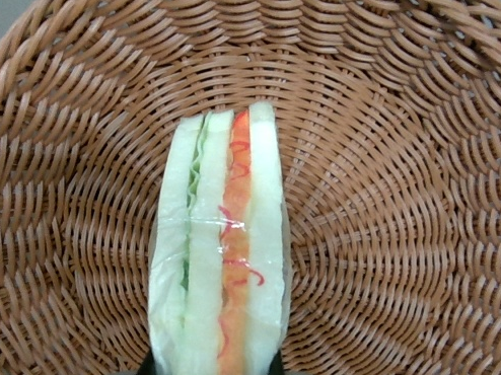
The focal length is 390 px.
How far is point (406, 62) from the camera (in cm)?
17.8
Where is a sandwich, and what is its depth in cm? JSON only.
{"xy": [220, 285], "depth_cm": 13.8}
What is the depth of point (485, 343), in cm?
19.9
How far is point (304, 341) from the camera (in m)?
0.228
